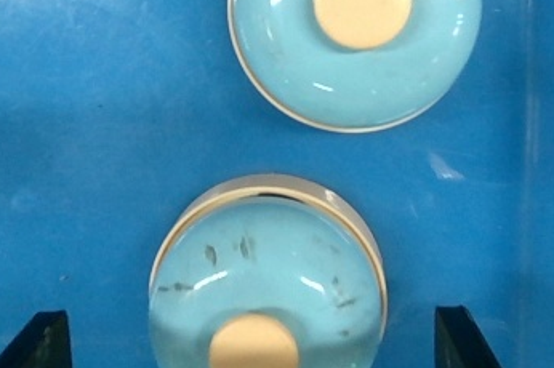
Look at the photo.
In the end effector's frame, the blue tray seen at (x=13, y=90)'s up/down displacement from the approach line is 0.059 m up.
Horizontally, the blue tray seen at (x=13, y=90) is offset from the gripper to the left.
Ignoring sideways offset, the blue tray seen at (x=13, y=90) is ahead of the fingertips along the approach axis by 0.019 m.
